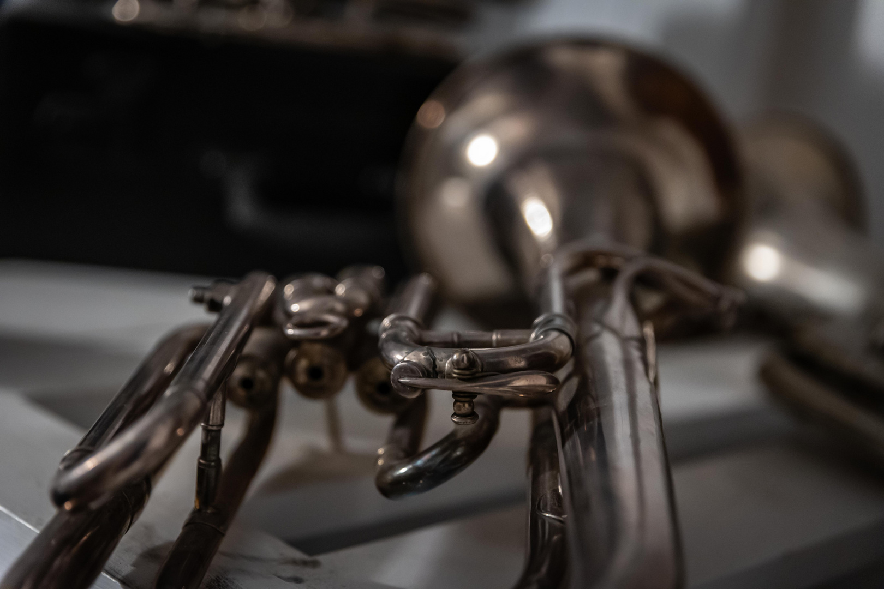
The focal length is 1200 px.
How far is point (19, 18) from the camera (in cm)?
59.3
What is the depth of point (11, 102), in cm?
60.6
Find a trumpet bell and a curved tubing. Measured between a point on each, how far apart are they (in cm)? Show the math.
Trumpet bell: pixel (565, 165), depth ≈ 44.9 cm
Curved tubing: pixel (171, 406), depth ≈ 26.2 cm
Difference in the image plane ≈ 12.8 cm
Depth difference = 44.9 - 26.2 = 18.7 cm
Distance = √(difference in the image plane² + depth difference²) = √(12.8² + 18.7²) = 22.7 cm
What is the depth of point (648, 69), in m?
0.486
